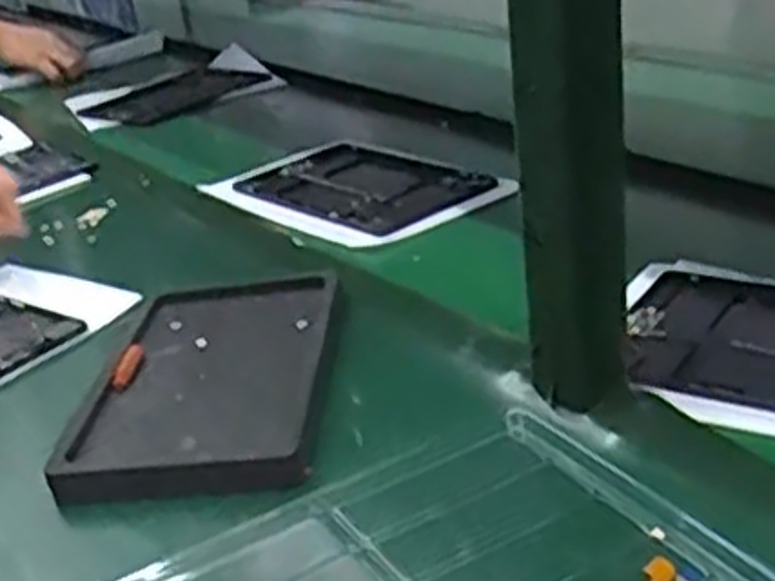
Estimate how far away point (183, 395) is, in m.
0.739
